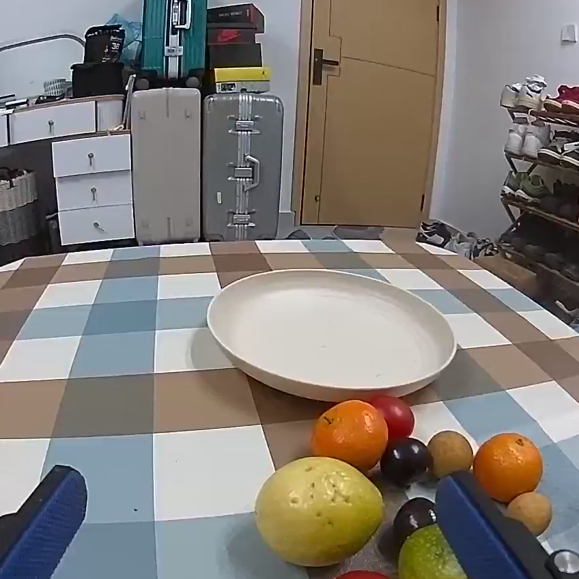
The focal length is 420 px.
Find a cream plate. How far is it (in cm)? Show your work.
Pixel: (323, 335)
Edge pixels: (214, 335), (453, 335)
Size in pixels = 453 - 214 = 239 px
Actual size ≈ 19.3 cm
Depth = focal length · actual size / size in pixels = 420 · 19.3 / 239 = 33.9 cm
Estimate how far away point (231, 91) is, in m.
1.731
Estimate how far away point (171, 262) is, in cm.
51.3
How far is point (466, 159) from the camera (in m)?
2.416
